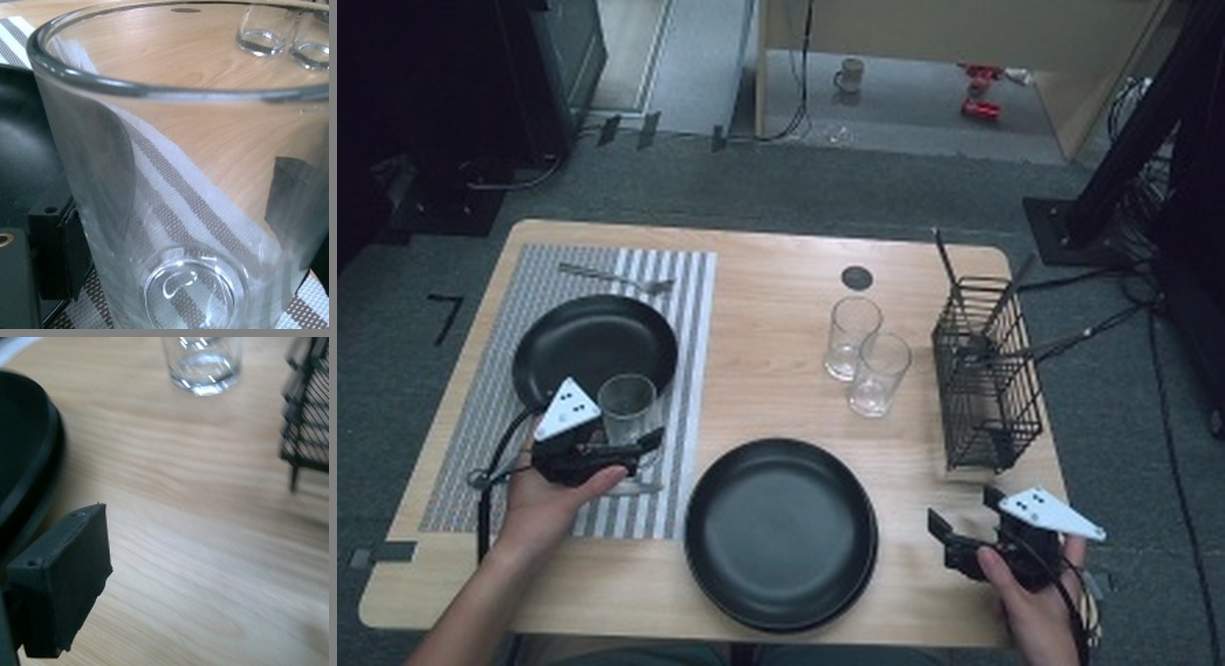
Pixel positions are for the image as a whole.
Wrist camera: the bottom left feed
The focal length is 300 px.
The wooden table at x=201, y=474 and the spot at pixel x=229, y=351: which is further from the camera?
The spot at pixel x=229, y=351
The spot at pixel x=289, y=602 and the spot at pixel x=124, y=515: which is further from the camera?
The spot at pixel x=124, y=515
The spot at pixel x=173, y=622 and the spot at pixel x=77, y=506: which is further from the camera?
The spot at pixel x=77, y=506
The spot at pixel x=201, y=632 and the spot at pixel x=199, y=421: which is further from the camera?
The spot at pixel x=199, y=421
Measure how far the wooden table at x=201, y=474 and the spot at pixel x=77, y=506 are from each other. Give it in cm.
7.6cm
Estimate the true distance between the spot at pixel x=229, y=351 and the spot at pixel x=124, y=515. Give it in cm.
13.8cm
